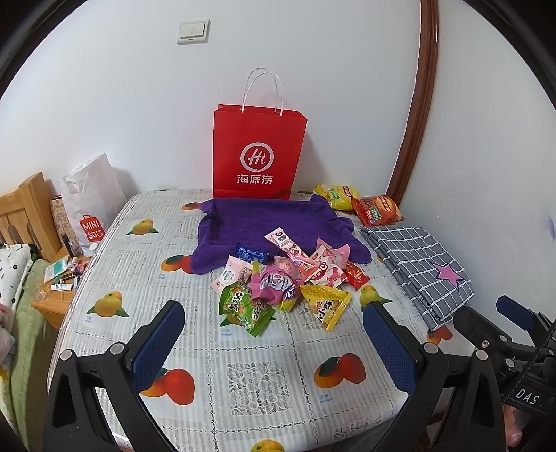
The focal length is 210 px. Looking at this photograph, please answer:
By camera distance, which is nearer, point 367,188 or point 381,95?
point 381,95

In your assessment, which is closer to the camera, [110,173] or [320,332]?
[320,332]

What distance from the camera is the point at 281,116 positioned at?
44.8 cm

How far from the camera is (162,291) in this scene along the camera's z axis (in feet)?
1.092

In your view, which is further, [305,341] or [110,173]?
[110,173]

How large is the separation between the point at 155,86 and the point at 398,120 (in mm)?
842

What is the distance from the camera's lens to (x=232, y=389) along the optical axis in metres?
0.226

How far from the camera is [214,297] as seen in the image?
1.137 feet

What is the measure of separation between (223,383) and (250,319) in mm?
100

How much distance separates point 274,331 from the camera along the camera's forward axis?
30.7 cm

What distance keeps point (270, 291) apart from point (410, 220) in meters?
0.728

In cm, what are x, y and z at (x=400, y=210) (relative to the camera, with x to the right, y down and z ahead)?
(53.8, -13.6, 79.3)

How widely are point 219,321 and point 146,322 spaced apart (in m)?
0.122

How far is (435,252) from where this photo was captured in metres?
0.512

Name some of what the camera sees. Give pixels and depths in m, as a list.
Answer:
- purple towel [263, 219]: 0.553 m
- red bag [258, 153]: 0.507 m
- counter [250, 379]: 0.241 m

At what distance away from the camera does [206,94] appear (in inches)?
18.92

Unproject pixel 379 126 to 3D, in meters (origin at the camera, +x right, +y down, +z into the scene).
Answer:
(0.380, -0.423, 0.627)

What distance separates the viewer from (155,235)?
0.451 meters
